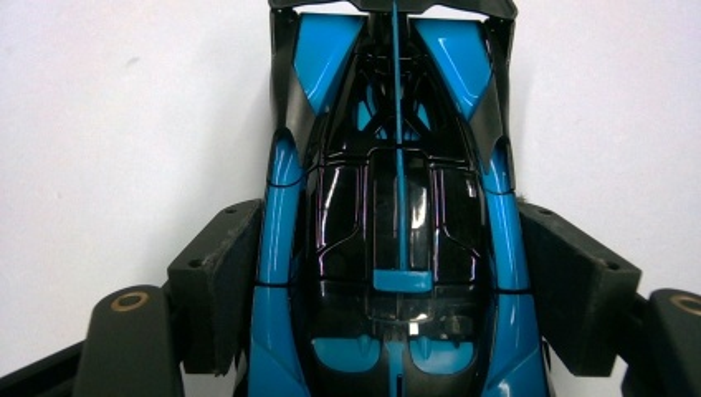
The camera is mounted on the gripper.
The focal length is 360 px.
Question: I'm trying to tell which is farther from the camera, the spot at pixel (571, 42) or the toy car at pixel (397, 205). Return JSON.
Answer: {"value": "spot at pixel (571, 42)"}

Question: distance camera the spot at pixel (90, 90)
Answer in m. Return JSON.
Answer: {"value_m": 0.133}

Question: What's the distance to the spot at pixel (548, 65) from the camera position, in m? Return JSON.
Answer: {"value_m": 0.132}

Question: Give the depth of the spot at pixel (663, 144) relative to the camera. Answer in m. Return JSON.
Answer: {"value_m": 0.120}

Question: Which is nearer to the camera, would you say: the spot at pixel (356, 301) or the spot at pixel (599, 27)? Return JSON.
Answer: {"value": "spot at pixel (356, 301)"}

Question: distance camera the spot at pixel (609, 291)
Answer in m. Return JSON.
Answer: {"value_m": 0.061}

Question: Calculate the distance from the spot at pixel (599, 27) to the toy car at pixel (397, 205). Answer in m. Return JSON.
Answer: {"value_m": 0.128}

